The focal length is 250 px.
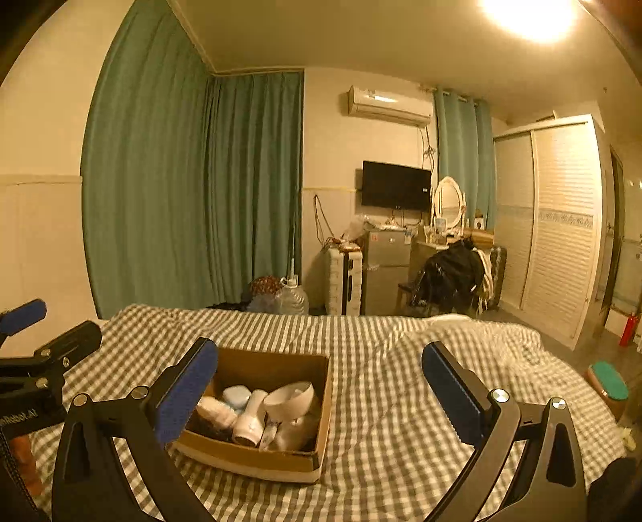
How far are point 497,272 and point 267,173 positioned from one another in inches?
102.85

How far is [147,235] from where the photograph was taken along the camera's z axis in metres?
1.179

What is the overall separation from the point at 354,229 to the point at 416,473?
2174 millimetres

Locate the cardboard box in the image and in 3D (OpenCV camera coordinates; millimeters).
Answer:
(325, 400), at (7, 173, 297)

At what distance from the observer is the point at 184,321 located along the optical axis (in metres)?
0.526

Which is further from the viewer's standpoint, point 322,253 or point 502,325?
point 322,253

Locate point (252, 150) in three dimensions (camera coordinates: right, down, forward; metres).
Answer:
(-0.657, -1.161, 2.164)

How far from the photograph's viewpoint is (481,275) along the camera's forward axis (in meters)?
1.260

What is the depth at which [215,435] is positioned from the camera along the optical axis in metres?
0.302

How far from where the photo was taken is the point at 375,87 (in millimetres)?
2047

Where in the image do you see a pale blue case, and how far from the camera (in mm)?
(236, 395), 369 mm

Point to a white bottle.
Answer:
(249, 418)

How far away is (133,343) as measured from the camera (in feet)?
1.277

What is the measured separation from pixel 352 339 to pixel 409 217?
2119 mm

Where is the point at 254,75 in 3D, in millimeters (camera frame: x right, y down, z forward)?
(-688, -2037, 1939)

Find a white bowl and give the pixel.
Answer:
[291, 395]

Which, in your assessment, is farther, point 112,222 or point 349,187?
point 349,187

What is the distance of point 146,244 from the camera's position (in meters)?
1.171

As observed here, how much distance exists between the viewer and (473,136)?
216.1cm

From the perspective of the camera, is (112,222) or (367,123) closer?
(112,222)

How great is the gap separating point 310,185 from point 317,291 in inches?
40.73

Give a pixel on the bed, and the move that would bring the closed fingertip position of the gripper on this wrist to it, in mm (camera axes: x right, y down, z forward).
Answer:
(380, 361), offset (124, 152, 346)
